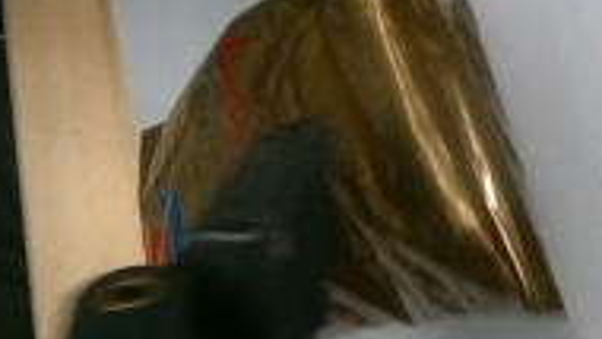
Seen from the camera, of pixel 299,236 and pixel 451,255 the further one is pixel 451,255.
In this image, the depth of pixel 340,96 is roughly 4.4 in.
Measured point to point, pixel 87,150 and pixel 451,255 are 10.7 in apart.
Going straight from pixel 115,179 to pixel 340,96 covers 9.6 in.
The estimated distance from pixel 115,182 to pixel 299,236 is 10.8 in.
Pixel 115,179 lies at roughly 13.3 in from the camera.
The camera depth at pixel 55,289 is 12.8 in.
The distance from the camera to pixel 87,150 is 13.5 in.
